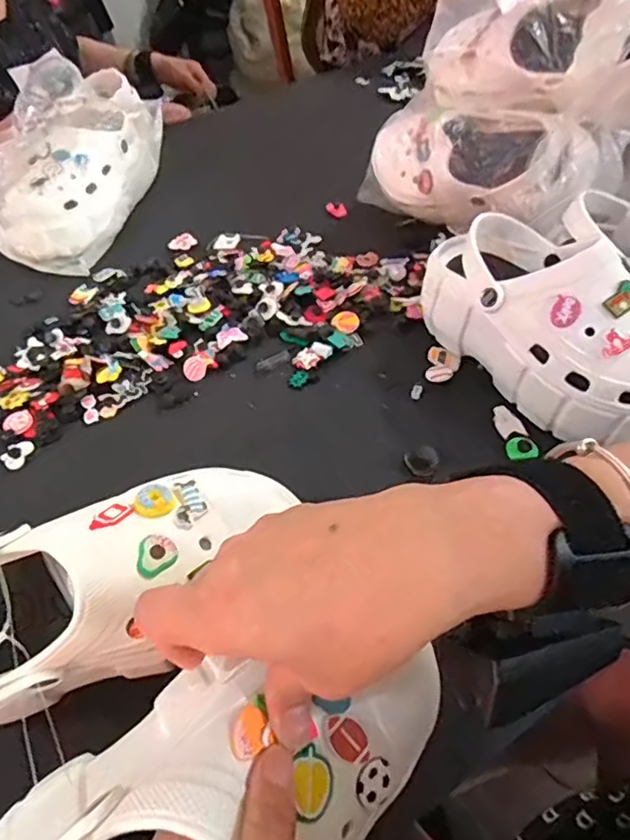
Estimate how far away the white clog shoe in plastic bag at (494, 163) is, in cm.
61.4
